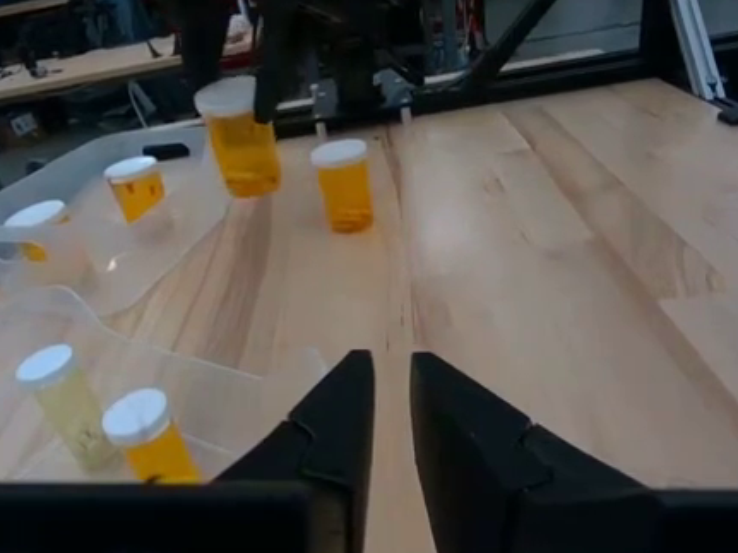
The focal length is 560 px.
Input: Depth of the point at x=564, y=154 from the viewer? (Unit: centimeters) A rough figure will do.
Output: I'd estimate 54 centimeters.
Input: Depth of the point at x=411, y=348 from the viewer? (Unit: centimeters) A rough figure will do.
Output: I'd estimate 33 centimeters.
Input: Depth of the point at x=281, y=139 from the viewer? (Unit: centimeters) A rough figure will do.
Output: I'd estimate 72 centimeters.
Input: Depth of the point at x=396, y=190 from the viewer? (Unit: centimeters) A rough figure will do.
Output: I'd estimate 53 centimeters.
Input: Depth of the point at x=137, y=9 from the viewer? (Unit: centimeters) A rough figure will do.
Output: I'd estimate 312 centimeters.
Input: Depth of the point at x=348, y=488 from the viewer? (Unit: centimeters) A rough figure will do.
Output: I'd estimate 6 centimeters.
